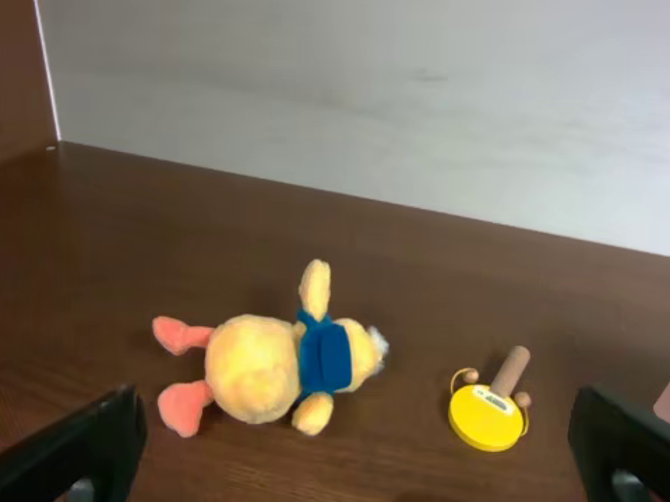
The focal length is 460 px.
Question: After a vertical cut through the gripper's center, which piece, left or right, should I keep to get rid of the plush duck at column 267, row 366?
Answer: right

Question: Which direction, left or right, should a viewer glance to move from the plush duck at column 267, row 366 over to the yellow disc toy at column 487, row 413 in this picture?
Answer: right

Question: Should the camera swing left or right to carry the yellow disc toy at column 487, row 413 away from the centre of the view?
Answer: left

